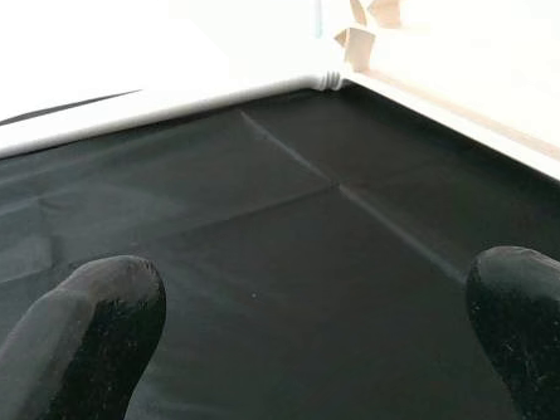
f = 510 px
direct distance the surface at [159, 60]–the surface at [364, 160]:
11.4 in
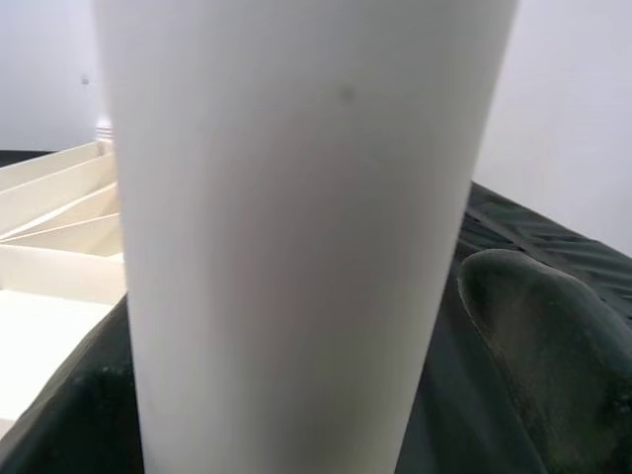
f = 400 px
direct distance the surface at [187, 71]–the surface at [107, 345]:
1.7 in
